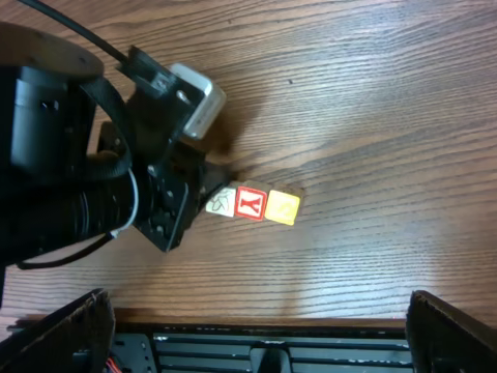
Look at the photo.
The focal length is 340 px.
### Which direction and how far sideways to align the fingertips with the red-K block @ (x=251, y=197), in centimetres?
left 0.8cm

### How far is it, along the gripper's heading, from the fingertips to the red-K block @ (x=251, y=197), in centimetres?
approx. 21.6cm

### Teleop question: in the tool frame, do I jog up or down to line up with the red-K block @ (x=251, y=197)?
down

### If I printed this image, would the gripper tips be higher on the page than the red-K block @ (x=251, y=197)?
no

